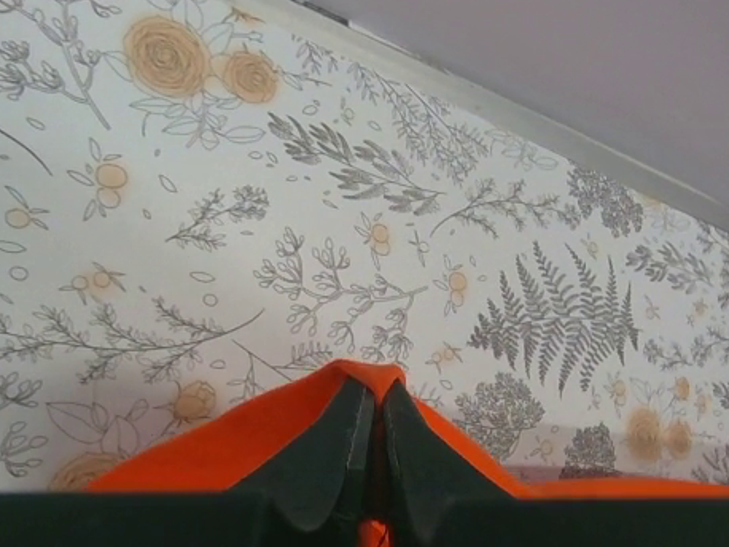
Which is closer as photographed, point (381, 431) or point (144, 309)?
point (381, 431)

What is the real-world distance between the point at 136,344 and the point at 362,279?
12.0 cm

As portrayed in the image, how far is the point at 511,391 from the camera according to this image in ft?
1.235

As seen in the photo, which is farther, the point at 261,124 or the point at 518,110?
the point at 518,110

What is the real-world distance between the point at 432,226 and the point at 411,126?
5.9 cm

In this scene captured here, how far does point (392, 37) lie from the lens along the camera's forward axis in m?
0.378

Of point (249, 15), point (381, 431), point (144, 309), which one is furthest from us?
point (249, 15)

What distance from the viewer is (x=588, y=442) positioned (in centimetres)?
40.3

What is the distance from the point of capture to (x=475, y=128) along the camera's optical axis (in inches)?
15.48

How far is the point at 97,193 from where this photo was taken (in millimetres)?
277

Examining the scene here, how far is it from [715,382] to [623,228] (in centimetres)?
15.4

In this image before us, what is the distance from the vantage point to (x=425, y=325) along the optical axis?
35.2cm

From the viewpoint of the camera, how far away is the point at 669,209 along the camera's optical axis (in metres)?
0.483

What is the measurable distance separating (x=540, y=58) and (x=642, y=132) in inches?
4.43

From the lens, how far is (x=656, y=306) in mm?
458

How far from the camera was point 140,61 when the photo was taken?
0.967ft

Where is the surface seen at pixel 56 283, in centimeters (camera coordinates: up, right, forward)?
(-0.4, -12.8, 26.2)

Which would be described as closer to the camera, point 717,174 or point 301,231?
point 301,231

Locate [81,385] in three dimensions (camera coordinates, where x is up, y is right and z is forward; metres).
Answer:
(-0.047, -0.118, 0.261)

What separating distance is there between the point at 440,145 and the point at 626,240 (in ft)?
0.564

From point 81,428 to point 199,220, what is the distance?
10.5cm

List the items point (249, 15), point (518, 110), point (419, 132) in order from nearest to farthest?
1. point (249, 15)
2. point (419, 132)
3. point (518, 110)

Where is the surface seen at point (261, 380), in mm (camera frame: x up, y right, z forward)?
(-52, -49, 300)
